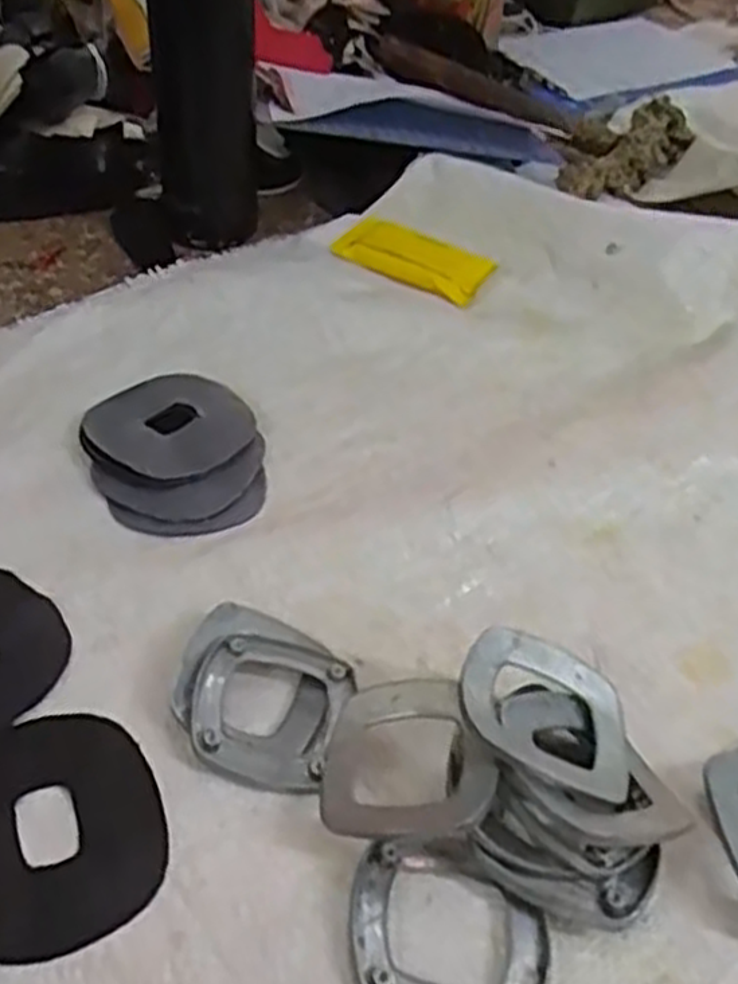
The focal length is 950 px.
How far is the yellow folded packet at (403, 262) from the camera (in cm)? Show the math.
Endpoints: (345, 232), (481, 286)
Real size ~ 9.4 cm
Apparent size = sqrt((481 - 345)**2 + (286 - 232)**2) = 146 px
Distance from the camera = focal length * real size / apparent size = 950 * 9.4 / 146 = 61.2 cm
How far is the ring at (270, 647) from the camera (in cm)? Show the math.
Endpoints: (179, 671), (332, 728)
Real size ~ 6.3 cm
Apparent size = sqrt((332 - 179)**2 + (728 - 671)**2) = 163 px
Distance from the camera = focal length * real size / apparent size = 950 * 6.3 / 163 = 36.7 cm
